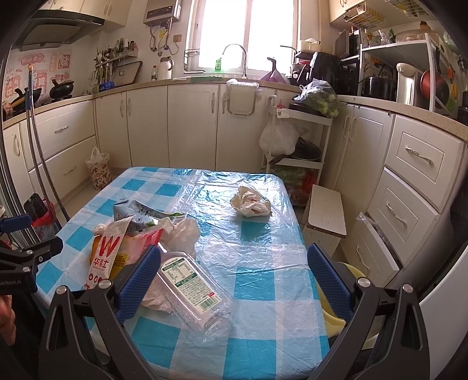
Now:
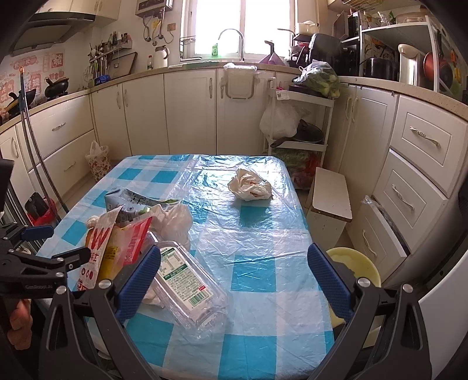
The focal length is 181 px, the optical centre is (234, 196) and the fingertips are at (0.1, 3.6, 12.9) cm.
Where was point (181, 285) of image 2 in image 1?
[192, 292]
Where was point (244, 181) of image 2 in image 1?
[246, 199]
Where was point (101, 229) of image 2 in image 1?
[111, 237]
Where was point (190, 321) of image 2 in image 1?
[197, 325]
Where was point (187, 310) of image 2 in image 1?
[198, 314]
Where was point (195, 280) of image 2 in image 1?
[204, 287]
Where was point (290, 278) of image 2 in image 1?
[287, 288]
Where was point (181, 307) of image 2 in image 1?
[192, 311]
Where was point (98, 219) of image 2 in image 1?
[105, 227]
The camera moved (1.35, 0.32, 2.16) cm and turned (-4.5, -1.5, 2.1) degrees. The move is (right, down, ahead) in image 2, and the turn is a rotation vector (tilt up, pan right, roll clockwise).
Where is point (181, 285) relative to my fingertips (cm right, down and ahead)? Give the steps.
Match in image 1: (192, 292)
Lens distortion: large, but it mostly cancels out here
Without the rotation = (192, 292) rotated by (4.5, 1.5, -2.1) degrees = (202, 275)
Disparity in x = 202 - 181 = 21 px
Pixels from centre = 202 - 234 = -32 px
Depth = (focal length * move right - pixels from centre * move ahead) / disparity = (181 * 1.35 - (-32) * 2.16) / 21 = (244.35 - (-69.12)) / 21 = 313.47 / 21 = 14.9 cm
Right of the camera: about -4.9 cm
Down from the camera: about 8.4 cm
Offset = (right, down, depth) - fingertips = (-4.9, 8.4, 14.9) - (0.1, 3.6, 12.9) = (-5.0, 4.8, 2.0) cm
Between the fingers? no
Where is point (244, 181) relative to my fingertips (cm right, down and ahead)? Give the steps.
Match in image 1: (246, 199)
Lens distortion: small
Without the rotation = (246, 199) rotated by (4.5, 1.5, -2.1) degrees = (251, 184)
Disparity in x = 251 - 244 = 7 px, too small to triangulate
Estimated depth: about 33.7 cm
Right of the camera: about 2.0 cm
Down from the camera: about -2.6 cm
Offset = (right, down, depth) - fingertips = (2.0, -2.6, 33.7) - (0.1, 3.6, 12.9) = (1.9, -6.2, 20.8) cm
Between the fingers? no
